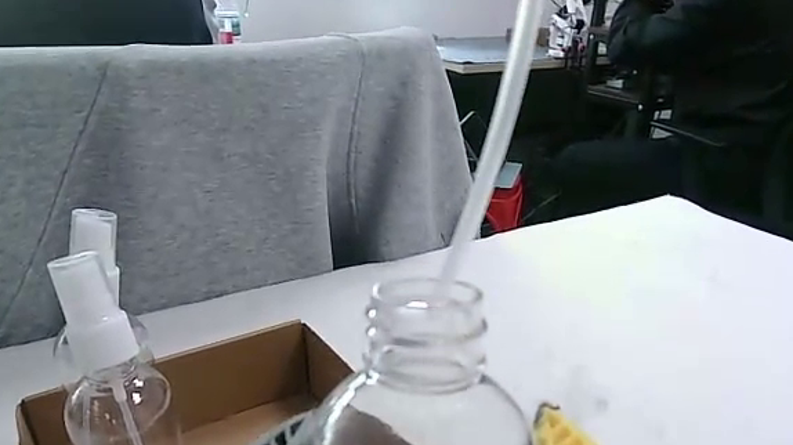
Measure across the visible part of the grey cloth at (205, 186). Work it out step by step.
Actual size ≈ 19.1 cm
Edges: (199, 48), (210, 297)
Size in the image = √((210 - 199)² + (297 - 48)²) = 249 px
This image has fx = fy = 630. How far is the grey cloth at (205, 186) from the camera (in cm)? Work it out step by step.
Distance = focal length × actual size / size in the image = 630 × 19.1 / 249 = 48.3 cm
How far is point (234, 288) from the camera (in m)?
0.523
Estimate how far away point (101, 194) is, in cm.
44.4
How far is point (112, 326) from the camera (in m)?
0.225
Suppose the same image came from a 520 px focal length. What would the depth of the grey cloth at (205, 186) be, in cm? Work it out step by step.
Distance = focal length × actual size / size in the image = 520 × 19.1 / 249 = 39.9 cm
